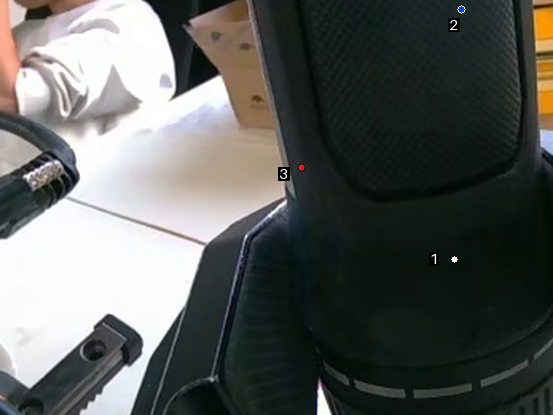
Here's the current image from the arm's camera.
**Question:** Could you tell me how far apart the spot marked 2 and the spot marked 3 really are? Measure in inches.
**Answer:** 1.0 inches.

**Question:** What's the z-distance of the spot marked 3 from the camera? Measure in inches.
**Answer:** 2.8 inches.

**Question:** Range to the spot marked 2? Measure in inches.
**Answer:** 2.4 inches.

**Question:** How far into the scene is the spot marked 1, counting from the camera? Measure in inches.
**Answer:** 2.8 inches.

